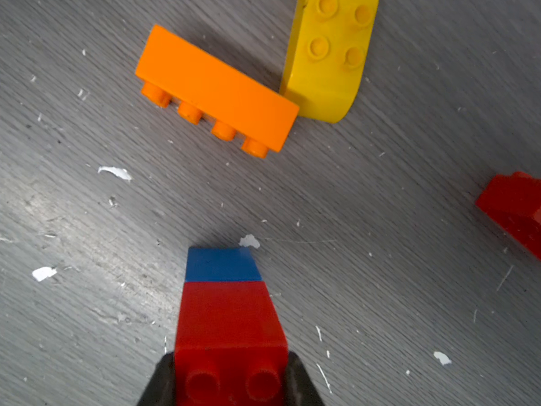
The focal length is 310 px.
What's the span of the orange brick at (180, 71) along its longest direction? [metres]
Roughly 0.061 m.
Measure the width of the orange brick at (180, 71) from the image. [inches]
That'd be about 0.9 in.
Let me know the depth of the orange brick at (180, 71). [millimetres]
I'd say 114 mm.
